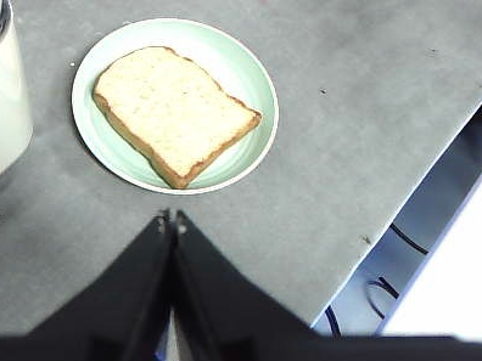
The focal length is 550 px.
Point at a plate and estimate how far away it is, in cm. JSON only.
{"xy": [228, 61], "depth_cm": 57.0}
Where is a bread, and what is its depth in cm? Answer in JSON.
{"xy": [163, 103], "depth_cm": 54.2}
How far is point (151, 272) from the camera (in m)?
0.098
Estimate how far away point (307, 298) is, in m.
0.468
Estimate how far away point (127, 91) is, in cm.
54.5
